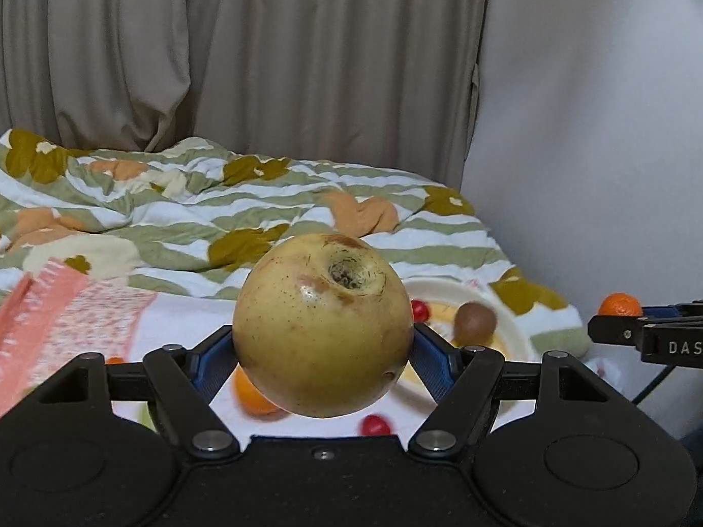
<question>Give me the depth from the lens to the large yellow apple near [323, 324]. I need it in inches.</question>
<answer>roughly 4 inches</answer>
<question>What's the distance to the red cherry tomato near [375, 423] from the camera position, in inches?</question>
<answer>roughly 12 inches</answer>
